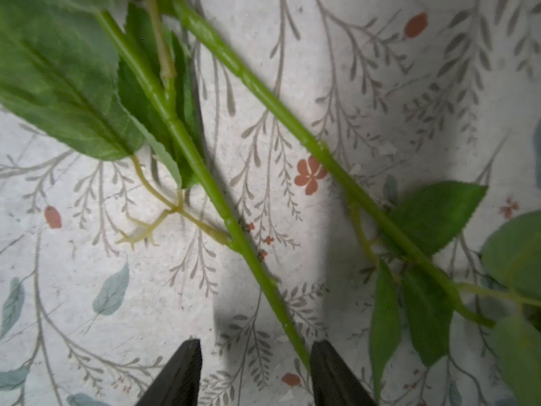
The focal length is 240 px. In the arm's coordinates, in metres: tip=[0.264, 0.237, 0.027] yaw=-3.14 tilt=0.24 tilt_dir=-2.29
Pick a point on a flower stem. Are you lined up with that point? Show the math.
Flower stem: at (202, 177)
Spot straight below the gripper: (253, 315)
Error right in the picture: about -0.020 m
Error up in the picture: about 0.062 m
Picture right, in the arm's axes = (cos(yaw), sin(yaw)) = (cos(-3.14), sin(-3.14)) = (-1.000, -0.002)
Picture up, in the arm's axes = (-sin(yaw), cos(yaw)) = (0.002, -1.000)
Move = error right * picture right + error up * picture up = -0.020 * (-1.000, -0.002) + 0.062 * (0.002, -1.000) = (0.020, -0.062) m
Target = tip + move = (0.264, 0.237) + (0.020, -0.062) = (0.284, 0.175) m
Distance to move = sqrt(0.020^2 + (-0.062)^2) = 0.065 m
Lined up (within 0.02 m)? 0.065 >= 0.02, so no
